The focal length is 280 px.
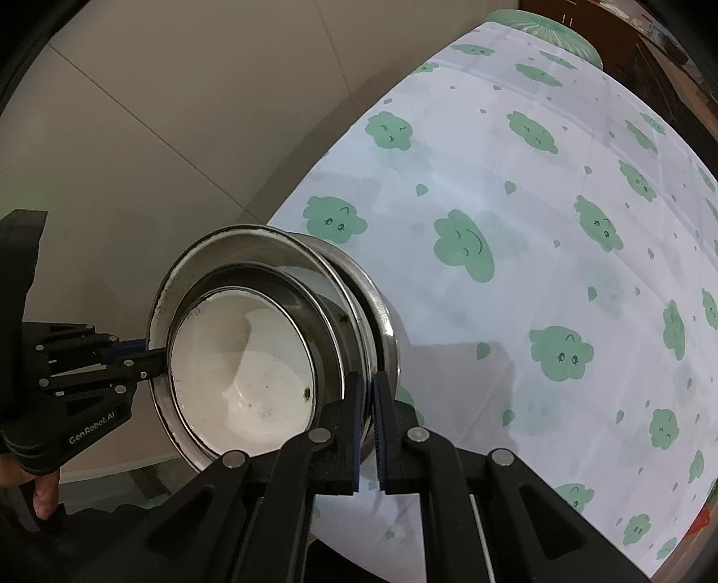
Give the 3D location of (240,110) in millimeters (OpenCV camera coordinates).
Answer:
(-213, -348, 358)

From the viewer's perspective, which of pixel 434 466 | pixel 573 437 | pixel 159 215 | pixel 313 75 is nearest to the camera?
pixel 434 466

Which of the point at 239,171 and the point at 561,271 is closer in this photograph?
the point at 561,271

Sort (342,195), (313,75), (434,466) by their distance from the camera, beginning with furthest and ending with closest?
(313,75) → (342,195) → (434,466)

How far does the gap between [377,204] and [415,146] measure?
80 millimetres

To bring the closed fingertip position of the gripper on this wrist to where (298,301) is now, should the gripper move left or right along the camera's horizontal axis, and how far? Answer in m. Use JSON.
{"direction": "left", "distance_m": 0.034}

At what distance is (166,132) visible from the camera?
27.3cm

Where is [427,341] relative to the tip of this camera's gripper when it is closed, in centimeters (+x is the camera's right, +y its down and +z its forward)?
(5.0, -1.1, 8.1)

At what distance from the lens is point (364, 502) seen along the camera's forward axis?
0.190 meters

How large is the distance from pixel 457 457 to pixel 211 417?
0.548ft

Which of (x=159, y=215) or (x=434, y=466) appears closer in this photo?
(x=434, y=466)

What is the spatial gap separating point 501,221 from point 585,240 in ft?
0.295

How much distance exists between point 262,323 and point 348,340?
0.067 metres

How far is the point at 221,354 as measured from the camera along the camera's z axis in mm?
173

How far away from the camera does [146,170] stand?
0.284 m

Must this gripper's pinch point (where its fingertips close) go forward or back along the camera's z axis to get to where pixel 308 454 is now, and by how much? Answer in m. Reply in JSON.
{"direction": "back", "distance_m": 0.061}

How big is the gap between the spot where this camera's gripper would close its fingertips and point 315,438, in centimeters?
5.6

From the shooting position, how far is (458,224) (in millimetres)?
220

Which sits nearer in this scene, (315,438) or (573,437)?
(315,438)

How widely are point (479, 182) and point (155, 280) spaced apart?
0.536 metres

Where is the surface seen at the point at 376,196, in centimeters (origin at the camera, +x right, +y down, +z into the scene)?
(1.4, -10.3, 24.1)

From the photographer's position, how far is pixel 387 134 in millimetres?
251

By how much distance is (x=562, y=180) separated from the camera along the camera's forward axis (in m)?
0.202

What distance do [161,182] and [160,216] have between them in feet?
0.198

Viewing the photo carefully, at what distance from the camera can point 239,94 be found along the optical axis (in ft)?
1.089

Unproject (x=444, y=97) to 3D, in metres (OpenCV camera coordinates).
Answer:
(0.100, -0.253, 0.247)

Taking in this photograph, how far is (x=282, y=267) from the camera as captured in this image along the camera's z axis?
15.4 cm
